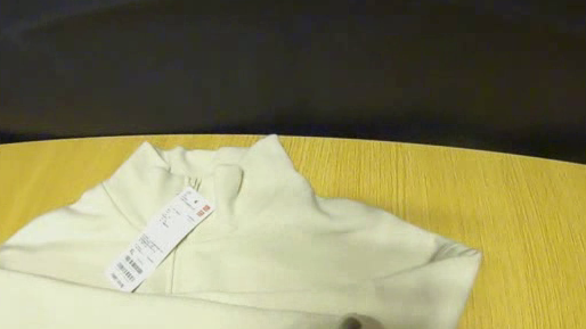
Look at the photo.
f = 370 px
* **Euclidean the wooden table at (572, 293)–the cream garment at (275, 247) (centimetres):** 27.8
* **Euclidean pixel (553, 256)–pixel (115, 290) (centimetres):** 41.1
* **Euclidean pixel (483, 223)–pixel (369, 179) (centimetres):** 12.1
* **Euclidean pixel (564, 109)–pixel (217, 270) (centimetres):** 37.7
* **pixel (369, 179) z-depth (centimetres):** 34.8
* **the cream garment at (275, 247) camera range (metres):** 0.296
